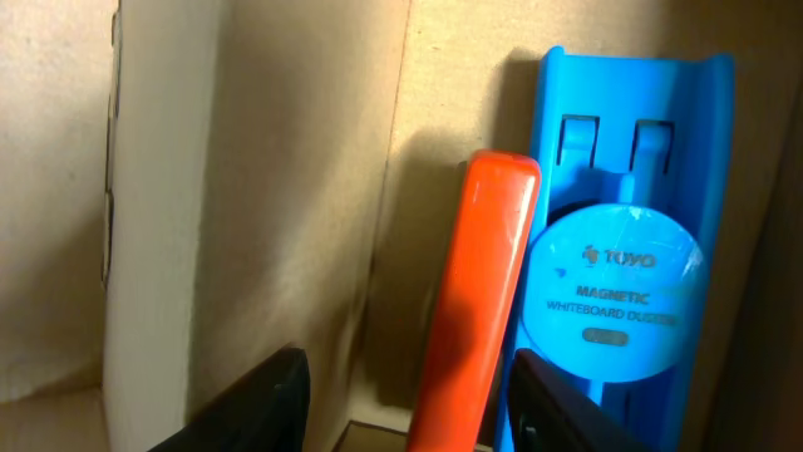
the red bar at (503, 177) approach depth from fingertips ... 31 mm.
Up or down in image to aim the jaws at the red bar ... Up.
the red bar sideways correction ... 27 mm right.
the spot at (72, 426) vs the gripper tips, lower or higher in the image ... Lower.
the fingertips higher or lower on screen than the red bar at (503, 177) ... Lower.
